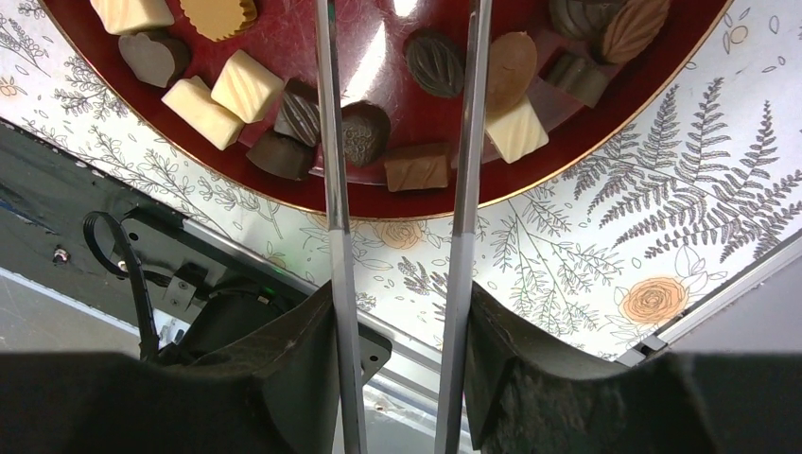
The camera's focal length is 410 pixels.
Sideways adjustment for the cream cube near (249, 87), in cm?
Something like 7.4 centimetres to the left.
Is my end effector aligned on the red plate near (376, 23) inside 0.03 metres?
no
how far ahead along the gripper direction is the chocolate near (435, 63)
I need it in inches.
Roughly 3.8 inches.
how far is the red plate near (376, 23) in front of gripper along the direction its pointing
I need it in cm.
The red plate near (376, 23) is 11.7 centimetres ahead.
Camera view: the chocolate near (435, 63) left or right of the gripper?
The chocolate near (435, 63)? right.
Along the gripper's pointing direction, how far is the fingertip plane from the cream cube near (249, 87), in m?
Around 0.097 metres to go.
